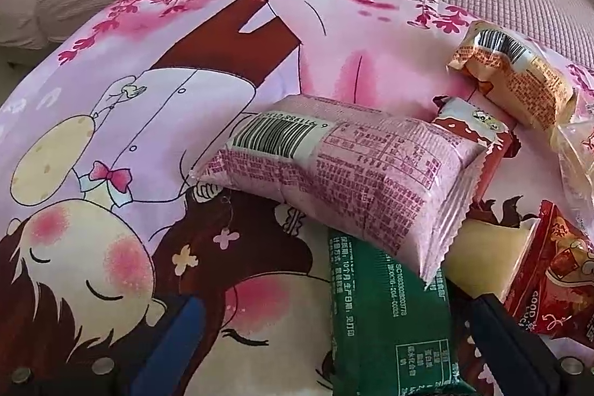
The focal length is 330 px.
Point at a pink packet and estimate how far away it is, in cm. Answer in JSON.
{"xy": [347, 178], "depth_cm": 9.8}
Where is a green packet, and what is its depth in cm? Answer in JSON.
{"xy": [390, 328], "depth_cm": 10.6}
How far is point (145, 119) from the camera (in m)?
0.155
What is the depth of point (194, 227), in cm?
14.1
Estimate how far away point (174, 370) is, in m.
0.078
